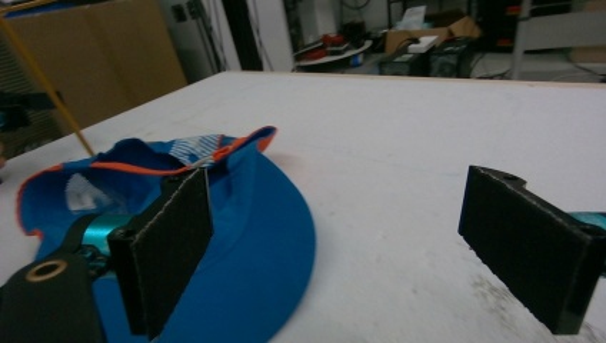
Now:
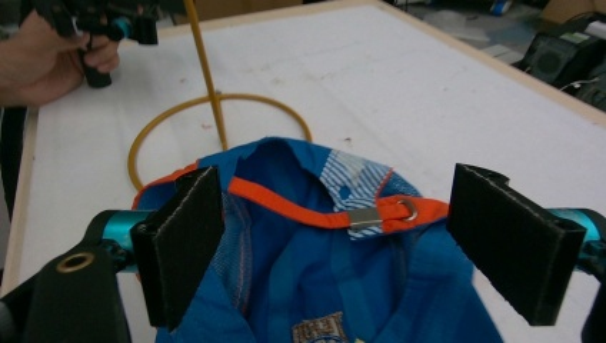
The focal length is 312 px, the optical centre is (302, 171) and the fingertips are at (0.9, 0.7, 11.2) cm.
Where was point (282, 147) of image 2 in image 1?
[138, 146]
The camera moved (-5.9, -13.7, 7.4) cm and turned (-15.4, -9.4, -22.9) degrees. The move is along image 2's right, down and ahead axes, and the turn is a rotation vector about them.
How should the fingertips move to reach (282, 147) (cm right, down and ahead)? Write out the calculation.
In image 1: (138, 146)
Lens distortion: small
Without the rotation = (138, 146) rotated by (15.4, 9.4, 22.9) degrees = (226, 10)
Disparity in y = 10 - 147 = -137 px
Pixels from centre = 10 - 171 = -161 px
Depth = (focal length * move down - pixels from centre * move ahead) / disparity = (312 * (-13.7) - (-161) * 7.4) / (-137) = (-4274.4 - (-1191.4)) / (-137) = -3083 / (-137) = 22.5 cm
Right of the camera = (x - centre x) * depth / focal length = (282 - 302) * 22.5 / 312 = -1.4 cm
Down from the camera = (y - centre y) * depth / focal length = (147 - 171) * 22.5 / 312 = -1.7 cm
From the fingertips = (right, down, depth) - fingertips = (-1.4, -1.7, 22.5) - (0.9, 0.7, 11.2) = (-2.3, -2.4, 11.3) cm
Between the fingers? no
